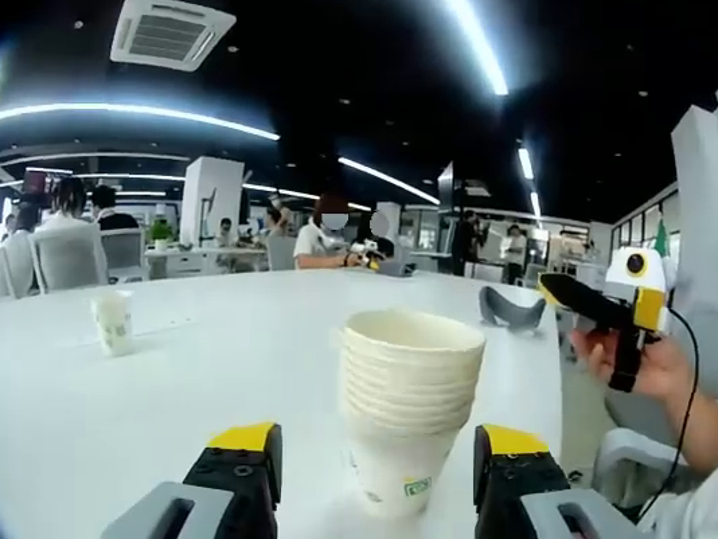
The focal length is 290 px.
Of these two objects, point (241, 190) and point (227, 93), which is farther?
point (241, 190)

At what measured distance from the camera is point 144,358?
30.1 centimetres

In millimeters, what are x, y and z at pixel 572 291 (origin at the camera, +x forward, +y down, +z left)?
(199, 14, -186)

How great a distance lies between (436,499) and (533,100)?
11.277 feet

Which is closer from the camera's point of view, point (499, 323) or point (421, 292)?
point (499, 323)

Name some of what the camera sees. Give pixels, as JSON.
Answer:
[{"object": "table", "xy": [120, 418]}]

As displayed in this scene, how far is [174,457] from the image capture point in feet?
0.50

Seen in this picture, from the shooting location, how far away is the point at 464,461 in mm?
181

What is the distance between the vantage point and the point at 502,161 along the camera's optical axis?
159.38 inches

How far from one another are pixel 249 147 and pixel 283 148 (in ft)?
2.11

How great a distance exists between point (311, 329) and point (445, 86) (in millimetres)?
3096

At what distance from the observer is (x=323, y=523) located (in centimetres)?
12.2

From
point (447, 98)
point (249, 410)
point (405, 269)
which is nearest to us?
point (249, 410)

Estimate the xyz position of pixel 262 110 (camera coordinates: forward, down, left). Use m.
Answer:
(3.412, -2.249, 1.385)

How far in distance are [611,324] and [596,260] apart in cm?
507.9

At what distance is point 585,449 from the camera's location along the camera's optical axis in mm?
875

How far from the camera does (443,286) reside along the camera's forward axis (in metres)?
1.19

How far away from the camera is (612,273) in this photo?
21.8 cm
